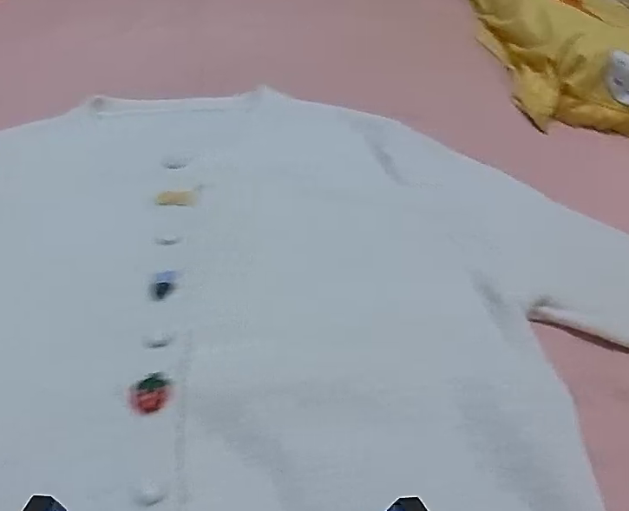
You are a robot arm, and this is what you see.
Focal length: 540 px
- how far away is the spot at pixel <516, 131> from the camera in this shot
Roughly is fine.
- 57 cm
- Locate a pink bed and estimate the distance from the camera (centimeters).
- <191, 4>, 70 cm
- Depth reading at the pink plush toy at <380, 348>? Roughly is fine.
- I don't see a pink plush toy.
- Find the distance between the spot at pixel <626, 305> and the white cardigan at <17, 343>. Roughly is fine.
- 45 cm
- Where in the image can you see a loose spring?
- I can't tell, because I don't see any loose spring.
